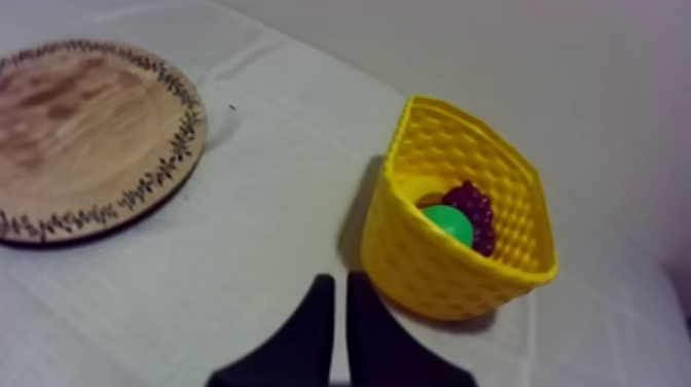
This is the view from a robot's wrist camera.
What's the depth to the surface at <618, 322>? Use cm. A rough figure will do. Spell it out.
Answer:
forty-eight centimetres
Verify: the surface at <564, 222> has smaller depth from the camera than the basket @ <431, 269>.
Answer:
no
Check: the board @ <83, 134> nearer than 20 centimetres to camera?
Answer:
no
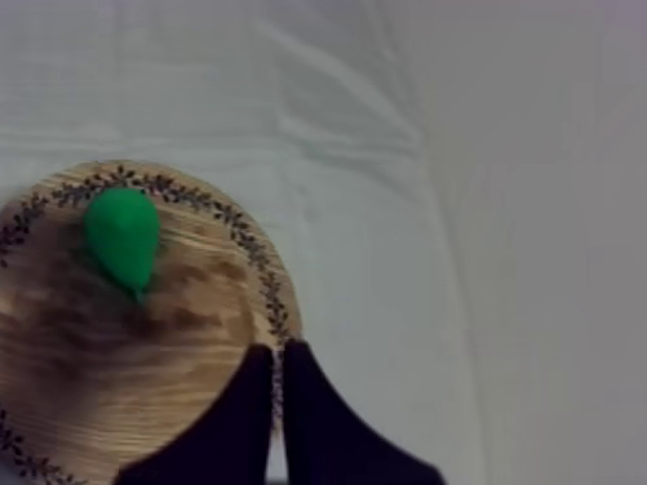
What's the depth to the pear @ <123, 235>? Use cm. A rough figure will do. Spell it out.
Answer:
thirty-six centimetres
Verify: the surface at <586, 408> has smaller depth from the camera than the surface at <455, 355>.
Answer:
yes
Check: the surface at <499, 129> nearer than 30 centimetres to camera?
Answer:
no
